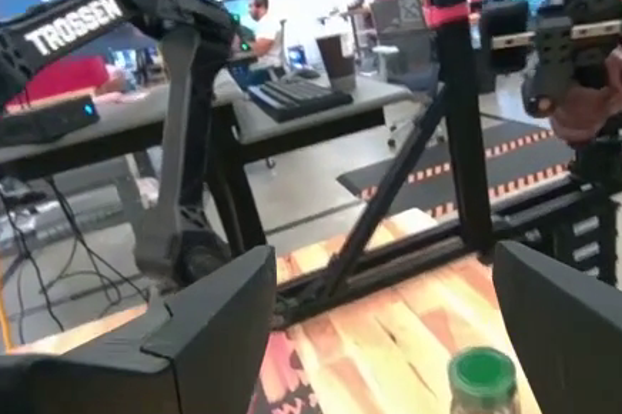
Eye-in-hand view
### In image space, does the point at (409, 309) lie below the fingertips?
yes

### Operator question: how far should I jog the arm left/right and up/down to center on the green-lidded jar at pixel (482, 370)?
right 78 millimetres, down 166 millimetres

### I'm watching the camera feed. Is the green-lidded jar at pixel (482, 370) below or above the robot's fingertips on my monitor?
below

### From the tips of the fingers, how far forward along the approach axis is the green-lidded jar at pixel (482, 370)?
149 millimetres

